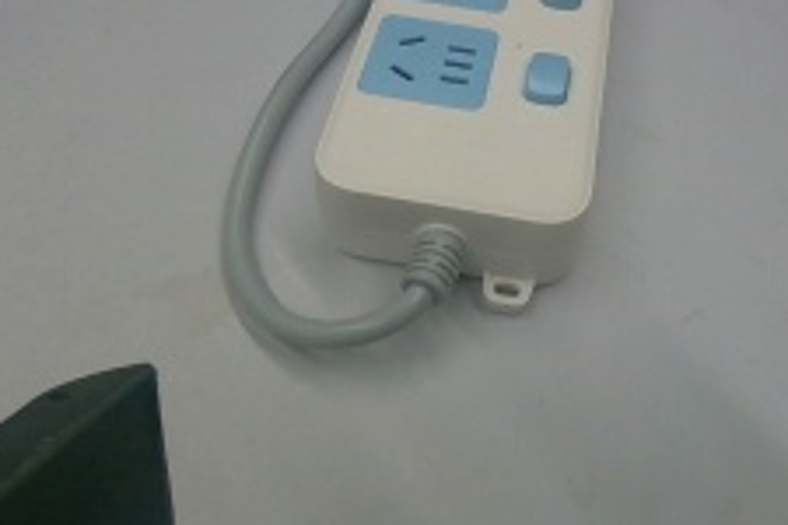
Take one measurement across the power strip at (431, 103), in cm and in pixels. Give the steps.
Real span ≈ 6.8 cm
Endpoints: (340, 94), (598, 121)
Apparent span = √((598 - 340)² + (121 - 94)²) = 259 px
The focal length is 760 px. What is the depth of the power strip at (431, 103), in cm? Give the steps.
Distance from the camera = focal length · real span / apparent span = 760 · 6.8 / 259 = 20.0 cm
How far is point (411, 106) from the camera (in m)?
0.20
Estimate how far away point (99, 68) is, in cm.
24.2
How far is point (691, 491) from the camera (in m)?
0.18
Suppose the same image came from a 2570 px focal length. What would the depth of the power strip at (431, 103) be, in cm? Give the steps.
Distance from the camera = focal length · real span / apparent span = 2570 · 6.8 / 259 = 67.5 cm
